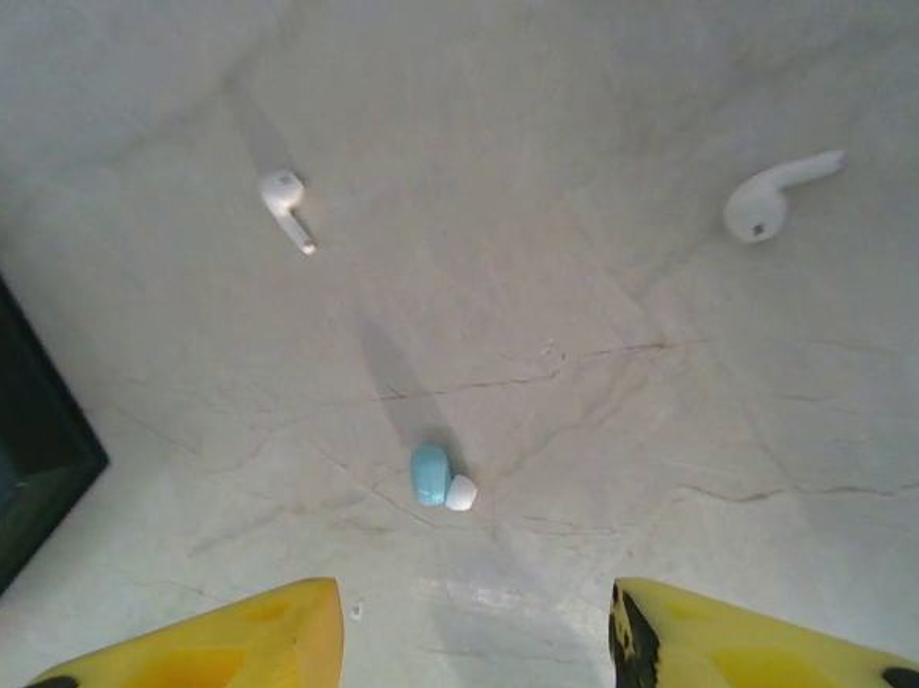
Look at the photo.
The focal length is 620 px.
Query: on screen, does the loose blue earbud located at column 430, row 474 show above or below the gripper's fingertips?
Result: Above.
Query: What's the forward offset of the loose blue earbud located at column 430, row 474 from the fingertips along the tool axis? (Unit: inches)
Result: 4.4 in.
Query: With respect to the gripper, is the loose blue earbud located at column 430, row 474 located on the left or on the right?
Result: Left.
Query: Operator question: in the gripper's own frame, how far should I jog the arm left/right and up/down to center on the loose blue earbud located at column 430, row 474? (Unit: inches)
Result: Left by 0.6 in and down by 2.1 in.
